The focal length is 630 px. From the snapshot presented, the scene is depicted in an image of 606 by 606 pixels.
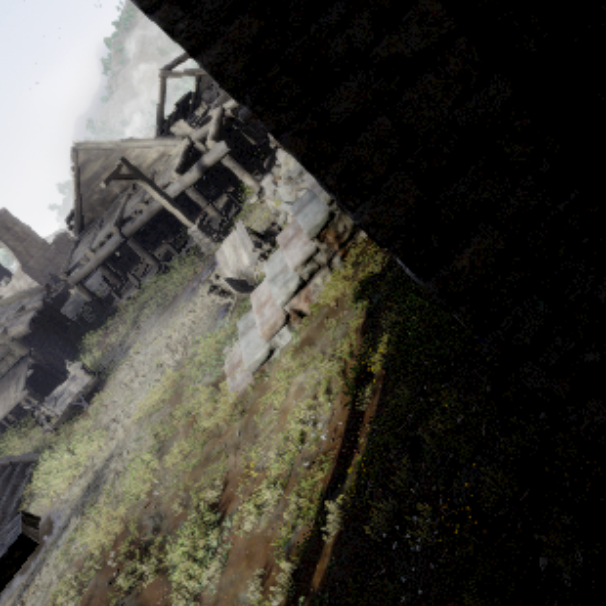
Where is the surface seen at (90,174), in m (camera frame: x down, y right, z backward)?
(-6.16, -9.81, -29.73)

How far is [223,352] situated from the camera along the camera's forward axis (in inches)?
632

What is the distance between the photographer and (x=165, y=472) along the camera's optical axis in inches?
564

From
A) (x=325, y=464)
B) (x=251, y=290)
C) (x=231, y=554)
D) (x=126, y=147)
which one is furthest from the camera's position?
(x=126, y=147)

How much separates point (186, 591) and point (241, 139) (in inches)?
844

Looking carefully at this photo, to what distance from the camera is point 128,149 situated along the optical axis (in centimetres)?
2824

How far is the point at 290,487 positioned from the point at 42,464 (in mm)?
12662

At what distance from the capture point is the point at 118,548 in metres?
13.3

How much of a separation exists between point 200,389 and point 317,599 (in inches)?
300

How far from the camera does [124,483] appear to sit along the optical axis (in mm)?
15338

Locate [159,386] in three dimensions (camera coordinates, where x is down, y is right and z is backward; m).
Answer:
(1.97, -3.64, -17.35)

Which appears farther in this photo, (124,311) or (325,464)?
(124,311)

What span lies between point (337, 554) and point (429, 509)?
1.74 metres

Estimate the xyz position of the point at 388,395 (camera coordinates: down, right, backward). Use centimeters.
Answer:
(129, 128, -947)

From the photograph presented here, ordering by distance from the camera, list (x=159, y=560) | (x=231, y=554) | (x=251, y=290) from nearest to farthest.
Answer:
1. (x=231, y=554)
2. (x=159, y=560)
3. (x=251, y=290)

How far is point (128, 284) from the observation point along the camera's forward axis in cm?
3119

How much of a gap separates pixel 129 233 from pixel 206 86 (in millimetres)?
16562

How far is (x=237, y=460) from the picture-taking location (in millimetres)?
12926

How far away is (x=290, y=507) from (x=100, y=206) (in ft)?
79.6

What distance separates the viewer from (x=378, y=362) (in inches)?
387

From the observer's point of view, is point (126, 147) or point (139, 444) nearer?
point (139, 444)

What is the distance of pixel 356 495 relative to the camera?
8.87 metres

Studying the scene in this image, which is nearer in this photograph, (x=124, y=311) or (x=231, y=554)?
(x=231, y=554)
